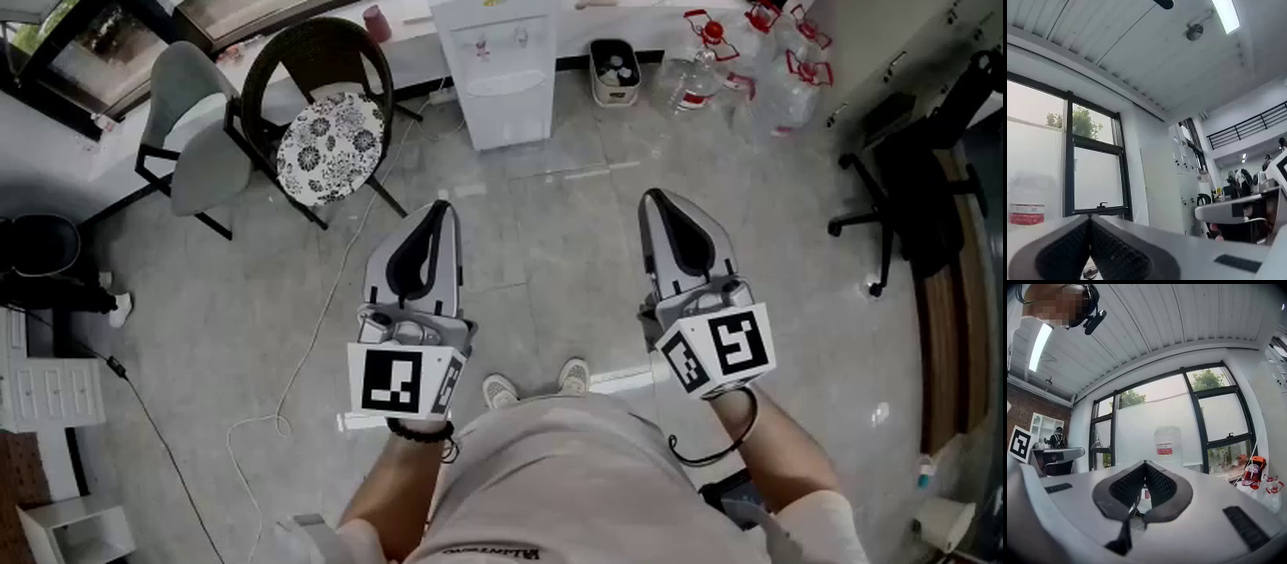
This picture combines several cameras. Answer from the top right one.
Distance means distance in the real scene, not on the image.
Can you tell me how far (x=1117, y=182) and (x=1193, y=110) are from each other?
6.842 ft

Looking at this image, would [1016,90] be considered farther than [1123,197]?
No

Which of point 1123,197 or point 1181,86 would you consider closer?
point 1123,197

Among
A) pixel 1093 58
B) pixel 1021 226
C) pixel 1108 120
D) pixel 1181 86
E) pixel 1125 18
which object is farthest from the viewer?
pixel 1181 86

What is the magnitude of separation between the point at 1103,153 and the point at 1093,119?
1.752 feet

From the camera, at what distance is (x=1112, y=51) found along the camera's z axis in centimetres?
156.4

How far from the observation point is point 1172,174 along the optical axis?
164.1 cm

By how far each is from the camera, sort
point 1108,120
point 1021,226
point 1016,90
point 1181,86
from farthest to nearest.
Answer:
point 1181,86, point 1108,120, point 1016,90, point 1021,226

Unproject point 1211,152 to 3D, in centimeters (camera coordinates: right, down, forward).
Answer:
(288.4, 50.7, 661.0)

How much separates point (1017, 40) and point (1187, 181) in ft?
7.931

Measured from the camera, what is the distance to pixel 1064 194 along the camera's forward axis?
108.4 centimetres

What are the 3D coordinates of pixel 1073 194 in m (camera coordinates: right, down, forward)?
(-0.659, 0.532, 1.159)

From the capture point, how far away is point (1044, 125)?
3.895 feet

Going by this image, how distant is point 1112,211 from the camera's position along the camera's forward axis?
5.019 ft

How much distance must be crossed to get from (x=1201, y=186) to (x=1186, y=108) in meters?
1.529

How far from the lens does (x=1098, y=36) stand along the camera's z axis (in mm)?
1328

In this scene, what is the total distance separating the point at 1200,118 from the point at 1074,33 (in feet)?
22.718

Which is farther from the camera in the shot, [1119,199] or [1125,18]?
[1119,199]

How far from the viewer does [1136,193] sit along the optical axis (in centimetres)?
177.7

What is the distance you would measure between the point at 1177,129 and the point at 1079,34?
3.138 meters

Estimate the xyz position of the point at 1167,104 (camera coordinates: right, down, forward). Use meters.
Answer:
(0.421, -0.694, 2.922)

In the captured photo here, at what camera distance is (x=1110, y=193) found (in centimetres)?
161.2

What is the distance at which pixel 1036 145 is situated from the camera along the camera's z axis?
1043 millimetres
